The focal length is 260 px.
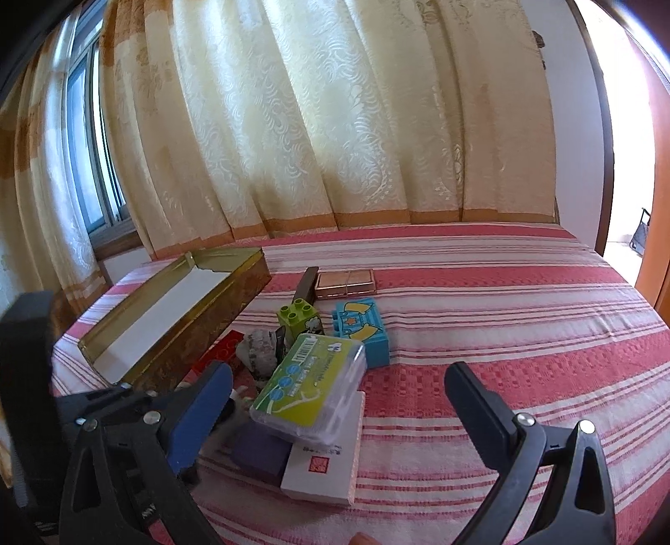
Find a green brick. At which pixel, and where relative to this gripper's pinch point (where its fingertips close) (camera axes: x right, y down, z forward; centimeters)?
[300,319], offset (-3.5, -0.9, 9.9)

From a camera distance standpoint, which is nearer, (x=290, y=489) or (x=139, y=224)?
(x=290, y=489)

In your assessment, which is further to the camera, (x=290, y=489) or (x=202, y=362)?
(x=202, y=362)

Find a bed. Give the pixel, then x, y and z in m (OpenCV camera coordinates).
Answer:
[503, 319], at (0.174, 0.032, 0.230)

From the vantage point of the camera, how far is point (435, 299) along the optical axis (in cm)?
27.9

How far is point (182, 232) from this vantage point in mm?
572

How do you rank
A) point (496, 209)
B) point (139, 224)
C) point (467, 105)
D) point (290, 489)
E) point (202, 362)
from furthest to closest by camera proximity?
point (139, 224) → point (496, 209) → point (467, 105) → point (202, 362) → point (290, 489)

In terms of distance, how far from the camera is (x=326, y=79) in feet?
1.154

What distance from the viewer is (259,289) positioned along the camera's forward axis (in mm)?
359

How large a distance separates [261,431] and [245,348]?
6.6 centimetres

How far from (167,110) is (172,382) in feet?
1.853

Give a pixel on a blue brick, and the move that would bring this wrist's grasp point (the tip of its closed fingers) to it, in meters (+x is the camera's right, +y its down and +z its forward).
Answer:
(362, 331), offset (0.019, -0.001, 0.081)

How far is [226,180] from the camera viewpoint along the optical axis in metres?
0.472

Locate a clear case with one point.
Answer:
(310, 390)

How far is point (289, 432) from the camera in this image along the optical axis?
12.8 cm

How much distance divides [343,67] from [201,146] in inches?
12.64

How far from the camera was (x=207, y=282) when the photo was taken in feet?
1.311

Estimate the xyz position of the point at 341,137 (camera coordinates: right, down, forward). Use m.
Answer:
(0.007, -0.279, 0.418)

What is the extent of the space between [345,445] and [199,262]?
0.438 meters

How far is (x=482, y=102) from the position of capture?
0.316 metres

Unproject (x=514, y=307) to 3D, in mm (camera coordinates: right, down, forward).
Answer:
(198, 21, 241)

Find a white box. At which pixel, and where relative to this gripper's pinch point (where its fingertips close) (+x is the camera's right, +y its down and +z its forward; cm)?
(323, 465), offset (-1.0, 6.5, -0.7)
